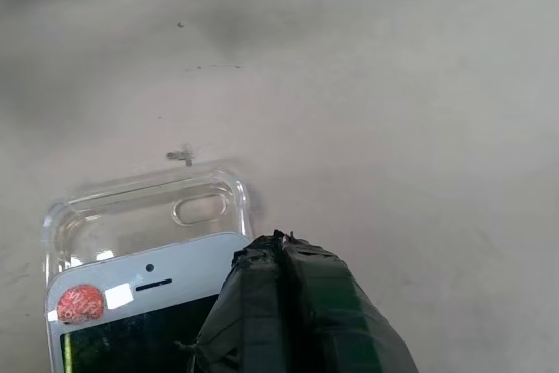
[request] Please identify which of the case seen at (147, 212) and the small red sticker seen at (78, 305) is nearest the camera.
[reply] The small red sticker.
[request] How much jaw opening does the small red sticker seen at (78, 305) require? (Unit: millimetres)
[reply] 12 millimetres.
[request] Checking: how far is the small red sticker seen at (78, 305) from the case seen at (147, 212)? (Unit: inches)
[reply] 1.4 inches.
